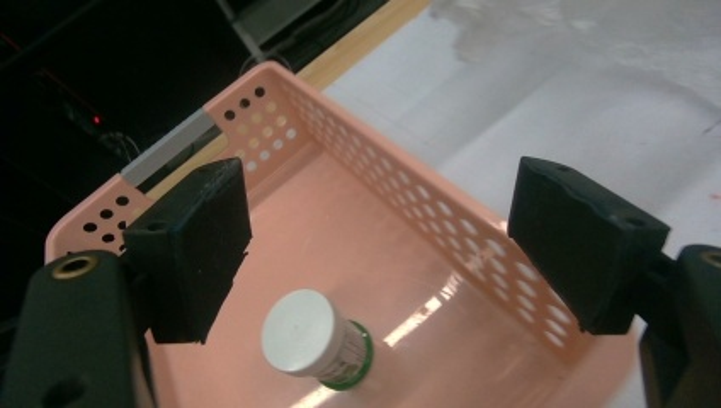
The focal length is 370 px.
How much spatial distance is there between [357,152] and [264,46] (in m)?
1.55

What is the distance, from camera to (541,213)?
0.10 metres

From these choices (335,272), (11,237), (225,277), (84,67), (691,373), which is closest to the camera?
(691,373)

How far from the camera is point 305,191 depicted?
308 mm

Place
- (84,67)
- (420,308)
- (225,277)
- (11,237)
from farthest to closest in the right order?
(84,67) > (11,237) > (420,308) > (225,277)

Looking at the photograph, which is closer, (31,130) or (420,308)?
(420,308)

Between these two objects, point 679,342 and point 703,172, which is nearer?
point 679,342

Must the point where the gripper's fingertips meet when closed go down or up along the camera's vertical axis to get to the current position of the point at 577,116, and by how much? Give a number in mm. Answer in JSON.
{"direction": "up", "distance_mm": 56}

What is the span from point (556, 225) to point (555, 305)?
6.7 cm

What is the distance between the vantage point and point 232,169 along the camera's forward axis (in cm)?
9.9

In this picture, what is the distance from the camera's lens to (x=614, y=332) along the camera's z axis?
3.06 inches

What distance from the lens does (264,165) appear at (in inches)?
12.84

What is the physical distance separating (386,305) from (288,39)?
78.79 inches

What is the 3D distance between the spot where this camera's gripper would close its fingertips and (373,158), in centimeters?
10.9

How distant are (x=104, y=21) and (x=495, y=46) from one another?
87.1 cm

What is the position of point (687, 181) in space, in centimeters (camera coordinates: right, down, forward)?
(18.0, -1.3, 20.2)

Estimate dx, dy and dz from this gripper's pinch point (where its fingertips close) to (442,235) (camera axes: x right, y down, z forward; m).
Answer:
(0.040, 0.021, 0.093)

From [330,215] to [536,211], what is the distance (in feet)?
0.65

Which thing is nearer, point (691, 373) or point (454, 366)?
point (691, 373)

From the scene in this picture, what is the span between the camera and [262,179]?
1.084 ft

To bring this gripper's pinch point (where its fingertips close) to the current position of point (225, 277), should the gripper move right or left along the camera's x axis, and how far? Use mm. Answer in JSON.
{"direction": "left", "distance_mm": 38}

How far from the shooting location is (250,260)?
0.943 ft

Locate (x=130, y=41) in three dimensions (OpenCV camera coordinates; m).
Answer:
(-0.885, -0.625, 1.401)

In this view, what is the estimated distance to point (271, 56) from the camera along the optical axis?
1.58 metres

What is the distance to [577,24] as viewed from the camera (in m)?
0.30

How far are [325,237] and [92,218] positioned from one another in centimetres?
17.6

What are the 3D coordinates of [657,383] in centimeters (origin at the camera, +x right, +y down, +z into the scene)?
(5.4, 3.3, 6.7)
